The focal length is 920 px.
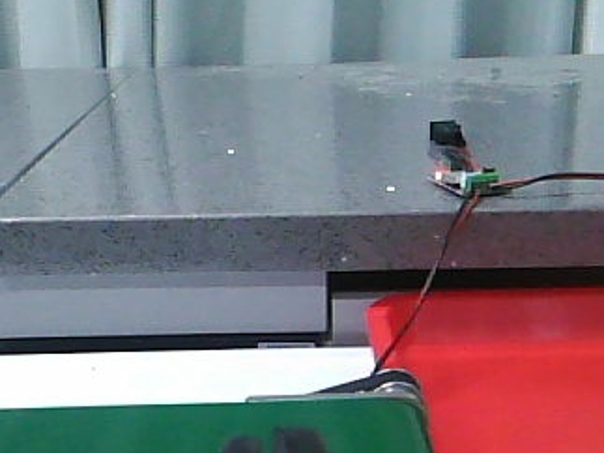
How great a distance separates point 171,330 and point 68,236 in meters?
0.095

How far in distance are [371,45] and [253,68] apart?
0.175m

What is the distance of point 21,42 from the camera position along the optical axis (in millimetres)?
1202

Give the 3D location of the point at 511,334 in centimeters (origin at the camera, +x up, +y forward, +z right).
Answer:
(-6.9, 59.3, 13.3)

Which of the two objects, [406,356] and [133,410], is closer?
[133,410]

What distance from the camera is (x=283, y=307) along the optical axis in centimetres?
60.6

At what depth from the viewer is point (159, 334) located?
24.10 inches

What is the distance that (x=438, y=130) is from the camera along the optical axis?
2.415ft

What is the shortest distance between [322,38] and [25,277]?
2.302 ft

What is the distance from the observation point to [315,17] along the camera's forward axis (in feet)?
3.930

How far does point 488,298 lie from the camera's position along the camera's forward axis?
58.8 cm

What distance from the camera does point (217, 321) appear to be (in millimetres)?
609

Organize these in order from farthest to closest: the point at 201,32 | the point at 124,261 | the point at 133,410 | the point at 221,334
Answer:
the point at 201,32 → the point at 221,334 → the point at 124,261 → the point at 133,410

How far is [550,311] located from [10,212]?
0.350 meters

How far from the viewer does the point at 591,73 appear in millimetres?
1048

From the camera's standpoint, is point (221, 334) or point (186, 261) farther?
point (221, 334)

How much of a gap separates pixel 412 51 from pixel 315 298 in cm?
69.9

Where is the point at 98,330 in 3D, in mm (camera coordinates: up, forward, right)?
(-69, 609, -136)

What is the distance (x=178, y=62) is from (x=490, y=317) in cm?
72.3

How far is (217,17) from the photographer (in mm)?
1224

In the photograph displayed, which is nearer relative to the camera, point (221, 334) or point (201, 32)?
point (221, 334)

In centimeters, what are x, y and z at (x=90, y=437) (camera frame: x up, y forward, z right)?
(-8.6, 37.2, -8.7)

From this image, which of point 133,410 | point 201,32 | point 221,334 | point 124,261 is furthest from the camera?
point 201,32
